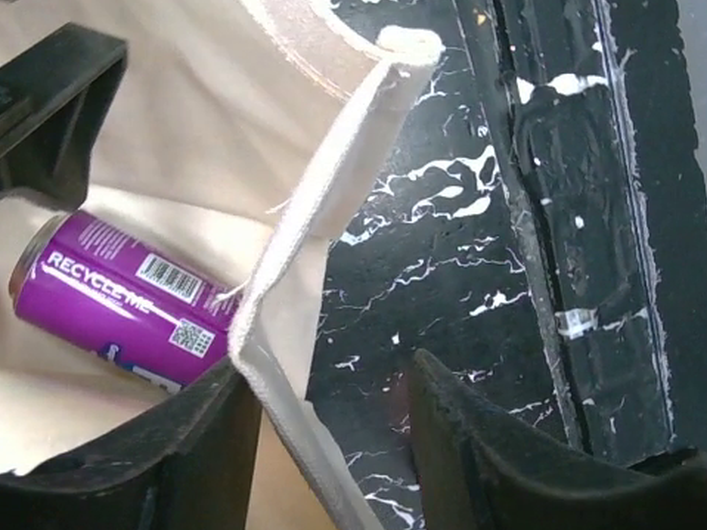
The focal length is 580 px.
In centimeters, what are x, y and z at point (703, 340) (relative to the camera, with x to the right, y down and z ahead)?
(25.4, 5.5, 41.9)

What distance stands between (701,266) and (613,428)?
132 mm

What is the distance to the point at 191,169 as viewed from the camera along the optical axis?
1.063 ft

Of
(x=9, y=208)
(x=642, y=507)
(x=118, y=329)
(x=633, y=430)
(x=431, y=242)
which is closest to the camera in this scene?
(x=642, y=507)

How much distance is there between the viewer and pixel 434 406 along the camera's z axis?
0.113m

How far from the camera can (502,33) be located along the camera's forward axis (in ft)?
1.209

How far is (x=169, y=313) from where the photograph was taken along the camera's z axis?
11.17 inches

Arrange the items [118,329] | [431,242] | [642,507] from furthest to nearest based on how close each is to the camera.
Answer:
1. [431,242]
2. [118,329]
3. [642,507]

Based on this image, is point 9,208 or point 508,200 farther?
point 508,200

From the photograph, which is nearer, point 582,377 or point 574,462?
point 574,462

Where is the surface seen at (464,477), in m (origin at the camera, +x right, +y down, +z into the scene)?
(0.017, 0.032, 0.086)

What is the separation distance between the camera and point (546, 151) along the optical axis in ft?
1.254

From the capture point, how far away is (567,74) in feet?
1.240

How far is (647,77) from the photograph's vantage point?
1.267 feet

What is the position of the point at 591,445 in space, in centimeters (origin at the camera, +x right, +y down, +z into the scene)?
(17.3, 13.1, 41.6)

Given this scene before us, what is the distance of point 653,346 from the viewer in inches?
16.32

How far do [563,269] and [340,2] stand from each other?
0.223 meters

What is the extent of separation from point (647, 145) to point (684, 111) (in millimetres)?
35

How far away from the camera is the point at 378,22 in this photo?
0.350 metres

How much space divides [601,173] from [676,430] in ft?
0.660

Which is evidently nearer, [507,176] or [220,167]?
[220,167]

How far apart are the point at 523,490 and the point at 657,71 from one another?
40.3 centimetres

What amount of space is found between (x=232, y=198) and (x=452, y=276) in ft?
0.486
